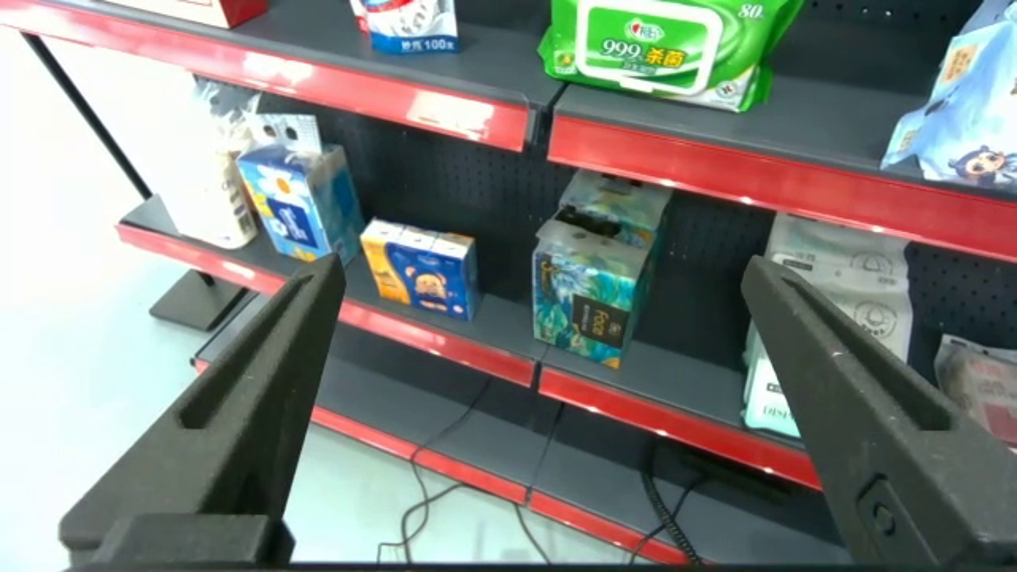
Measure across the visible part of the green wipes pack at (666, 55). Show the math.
True size ≈ 19.2 cm
Opposite edges: (541, 55), (766, 55)
Apparent size = 766 - 541 = 225 px
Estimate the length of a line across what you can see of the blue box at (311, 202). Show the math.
True size ≈ 15.0 cm
Opposite edges: (261, 217), (354, 190)
Apparent size = √((354 - 261)² + (217 - 190)²) = 97 px
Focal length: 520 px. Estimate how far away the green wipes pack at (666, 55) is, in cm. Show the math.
Depth = focal length · true size / apparent size = 520 · 19.2 / 225 = 44.4 cm
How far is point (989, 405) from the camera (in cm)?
65.3
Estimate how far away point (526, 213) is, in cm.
91.9
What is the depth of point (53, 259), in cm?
150.6
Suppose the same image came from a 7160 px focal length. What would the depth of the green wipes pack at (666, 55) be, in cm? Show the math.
Depth = focal length · true size / apparent size = 7160 · 19.2 / 225 = 611.0 cm
